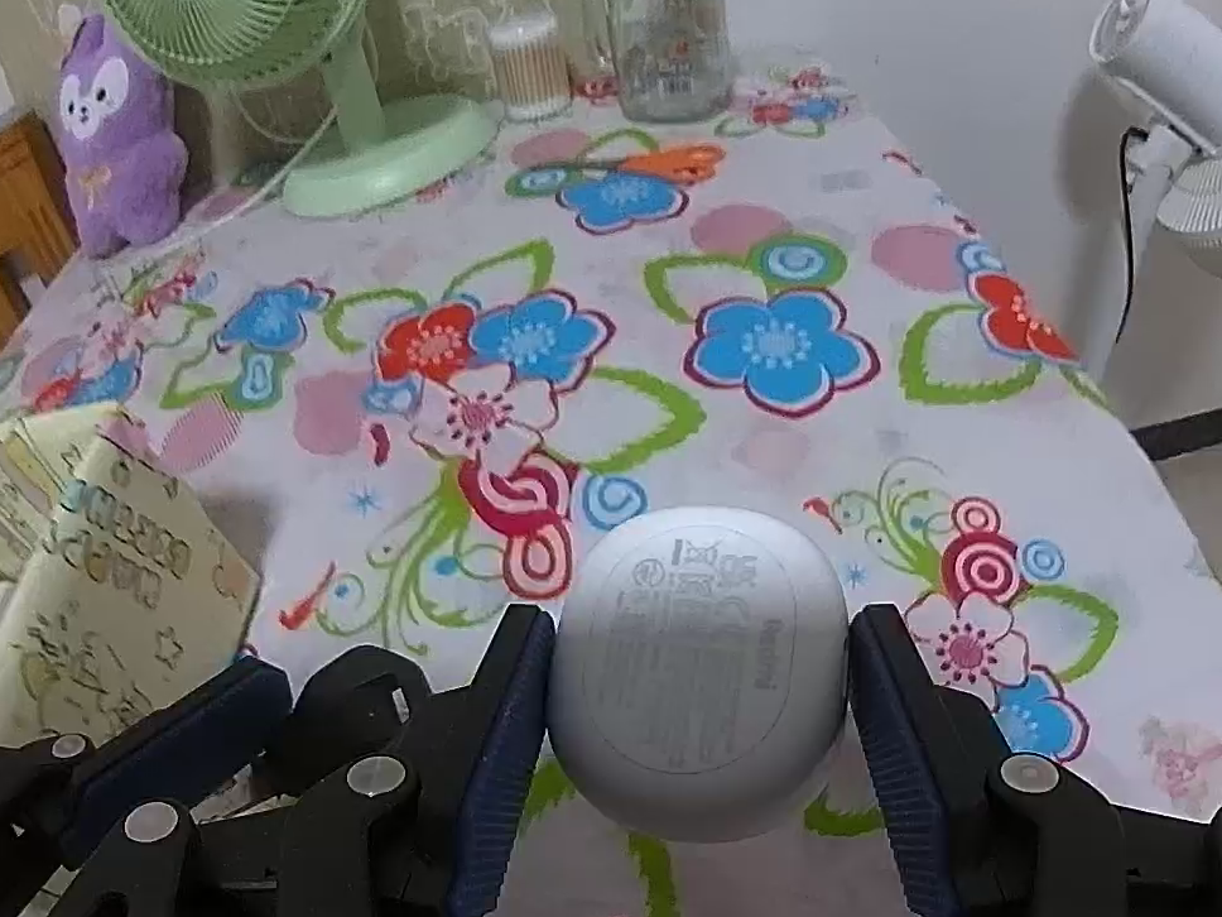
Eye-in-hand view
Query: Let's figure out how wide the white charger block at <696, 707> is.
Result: 4.2 cm
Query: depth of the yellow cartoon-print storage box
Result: 18.3 cm
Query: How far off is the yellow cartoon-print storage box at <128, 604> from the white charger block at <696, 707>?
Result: 19.0 cm
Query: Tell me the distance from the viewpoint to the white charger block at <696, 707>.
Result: 10.3 cm
